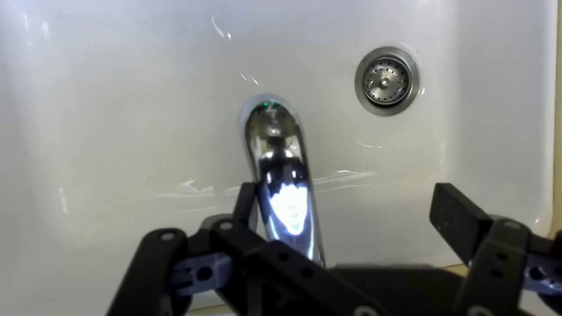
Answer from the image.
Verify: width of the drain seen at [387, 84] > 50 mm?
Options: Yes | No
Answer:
Yes
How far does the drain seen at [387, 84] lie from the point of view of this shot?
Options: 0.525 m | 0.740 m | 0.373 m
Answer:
0.525 m
